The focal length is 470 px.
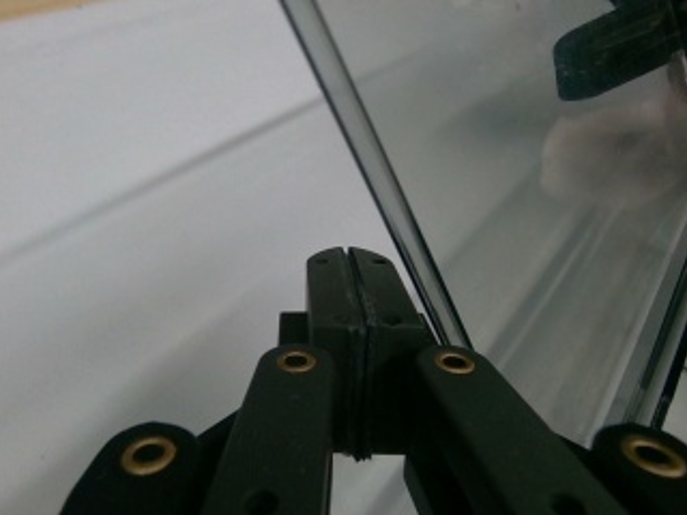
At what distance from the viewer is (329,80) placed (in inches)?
9.91

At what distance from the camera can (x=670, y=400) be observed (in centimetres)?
17.2

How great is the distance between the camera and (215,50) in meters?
0.243

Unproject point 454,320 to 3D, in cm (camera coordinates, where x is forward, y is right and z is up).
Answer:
(17.6, 4.0, -2.3)

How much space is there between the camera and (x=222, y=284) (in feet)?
0.507

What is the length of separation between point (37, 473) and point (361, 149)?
0.176 m

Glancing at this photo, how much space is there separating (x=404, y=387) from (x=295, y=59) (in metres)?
0.225

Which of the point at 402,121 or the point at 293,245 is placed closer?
the point at 293,245

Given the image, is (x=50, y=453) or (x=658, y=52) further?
(x=658, y=52)

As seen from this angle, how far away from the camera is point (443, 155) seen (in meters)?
0.237

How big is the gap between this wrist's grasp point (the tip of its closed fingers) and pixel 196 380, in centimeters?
5.5

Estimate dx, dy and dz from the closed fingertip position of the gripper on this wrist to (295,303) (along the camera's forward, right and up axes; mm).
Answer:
(44, -17, -8)

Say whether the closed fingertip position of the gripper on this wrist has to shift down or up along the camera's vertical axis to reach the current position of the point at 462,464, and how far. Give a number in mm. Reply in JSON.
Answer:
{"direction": "down", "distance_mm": 17}

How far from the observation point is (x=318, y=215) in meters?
0.185

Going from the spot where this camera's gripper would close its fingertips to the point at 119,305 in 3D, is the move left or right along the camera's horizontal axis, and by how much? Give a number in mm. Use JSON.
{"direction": "left", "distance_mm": 70}

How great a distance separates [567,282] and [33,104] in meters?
0.238

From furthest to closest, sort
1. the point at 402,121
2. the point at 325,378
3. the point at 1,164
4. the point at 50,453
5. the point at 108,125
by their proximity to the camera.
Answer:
the point at 402,121, the point at 108,125, the point at 1,164, the point at 50,453, the point at 325,378

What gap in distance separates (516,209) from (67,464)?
203mm

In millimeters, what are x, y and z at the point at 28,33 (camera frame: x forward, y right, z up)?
(214, -154, 110)

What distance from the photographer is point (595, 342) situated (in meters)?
0.185

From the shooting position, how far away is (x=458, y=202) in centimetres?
21.8

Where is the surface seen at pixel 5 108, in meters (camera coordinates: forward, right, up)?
(0.180, -0.140, 0.062)

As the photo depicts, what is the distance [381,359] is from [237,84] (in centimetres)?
19.2

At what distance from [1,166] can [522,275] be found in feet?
0.684

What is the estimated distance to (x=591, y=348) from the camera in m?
0.183

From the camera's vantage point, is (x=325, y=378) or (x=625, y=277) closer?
(x=325, y=378)

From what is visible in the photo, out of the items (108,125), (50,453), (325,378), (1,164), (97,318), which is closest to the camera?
(325,378)
